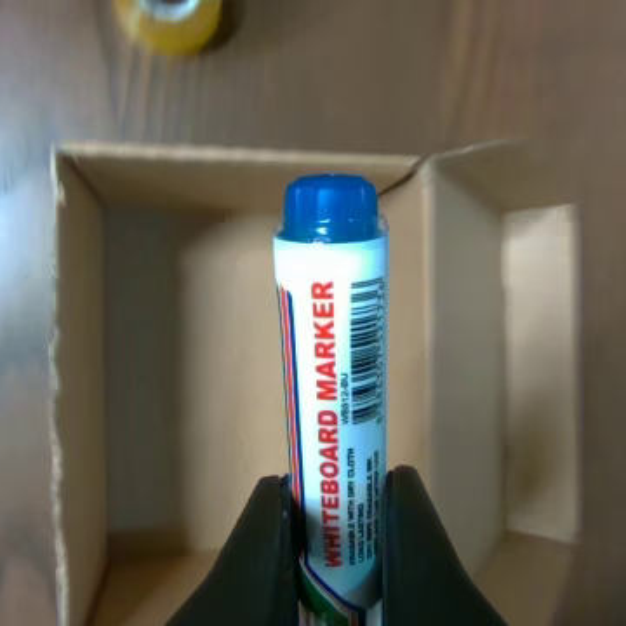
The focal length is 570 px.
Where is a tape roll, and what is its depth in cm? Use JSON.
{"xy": [178, 35], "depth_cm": 28.1}
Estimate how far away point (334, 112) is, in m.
0.319
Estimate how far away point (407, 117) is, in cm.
32.9
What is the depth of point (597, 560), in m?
0.359
